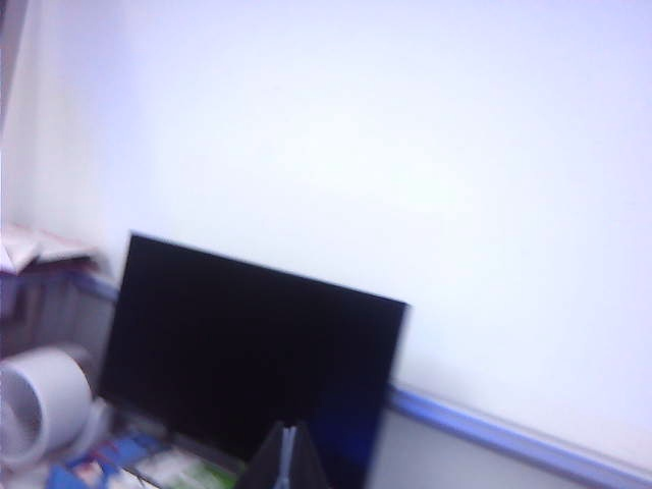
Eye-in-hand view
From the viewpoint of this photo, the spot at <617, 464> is 649 mm away.
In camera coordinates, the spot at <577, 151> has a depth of 683 mm.
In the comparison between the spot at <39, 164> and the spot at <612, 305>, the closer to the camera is the spot at <612, 305>.
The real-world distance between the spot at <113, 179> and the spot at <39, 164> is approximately 239 mm.
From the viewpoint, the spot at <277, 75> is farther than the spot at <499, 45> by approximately 147 mm.
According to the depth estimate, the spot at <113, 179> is 1023 mm from the camera.
